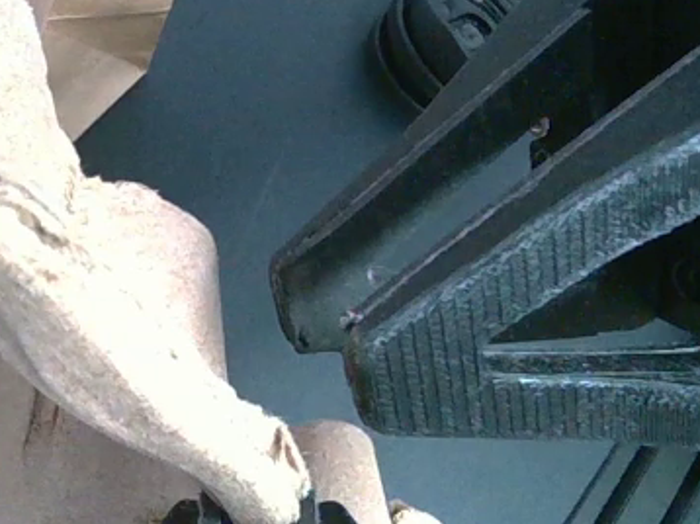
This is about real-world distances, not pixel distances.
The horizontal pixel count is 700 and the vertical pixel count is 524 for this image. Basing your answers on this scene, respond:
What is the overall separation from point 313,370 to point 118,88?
15.9 cm

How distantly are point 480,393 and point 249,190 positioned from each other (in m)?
0.28

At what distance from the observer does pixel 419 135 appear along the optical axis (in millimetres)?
119

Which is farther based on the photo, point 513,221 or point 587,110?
point 587,110

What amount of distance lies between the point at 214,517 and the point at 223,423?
0.041 feet

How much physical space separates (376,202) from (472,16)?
0.35 meters

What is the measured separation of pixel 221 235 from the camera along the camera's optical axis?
13.61 inches

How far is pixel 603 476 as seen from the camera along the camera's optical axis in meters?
0.39

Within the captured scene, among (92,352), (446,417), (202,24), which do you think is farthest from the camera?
(202,24)

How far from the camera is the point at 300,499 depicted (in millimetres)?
90

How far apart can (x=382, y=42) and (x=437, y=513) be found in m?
0.25

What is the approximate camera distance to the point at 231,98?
37.9 cm

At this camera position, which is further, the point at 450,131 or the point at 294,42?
the point at 294,42

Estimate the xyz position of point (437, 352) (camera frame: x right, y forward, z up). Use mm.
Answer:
(10, 90, -10)

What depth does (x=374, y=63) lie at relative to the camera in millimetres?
435

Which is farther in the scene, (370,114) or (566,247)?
(370,114)

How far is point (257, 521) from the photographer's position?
3.39 inches

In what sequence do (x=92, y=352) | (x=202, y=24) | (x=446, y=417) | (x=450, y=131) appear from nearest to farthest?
1. (x=92, y=352)
2. (x=446, y=417)
3. (x=450, y=131)
4. (x=202, y=24)

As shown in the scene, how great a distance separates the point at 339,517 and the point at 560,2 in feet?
0.29

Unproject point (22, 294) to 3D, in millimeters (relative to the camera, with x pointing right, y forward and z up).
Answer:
(-31, 68, -3)

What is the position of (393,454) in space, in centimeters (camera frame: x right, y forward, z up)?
(1.9, 34.2, -8.5)

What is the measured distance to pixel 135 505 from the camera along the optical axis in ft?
0.39

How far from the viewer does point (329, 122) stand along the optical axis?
0.40 meters
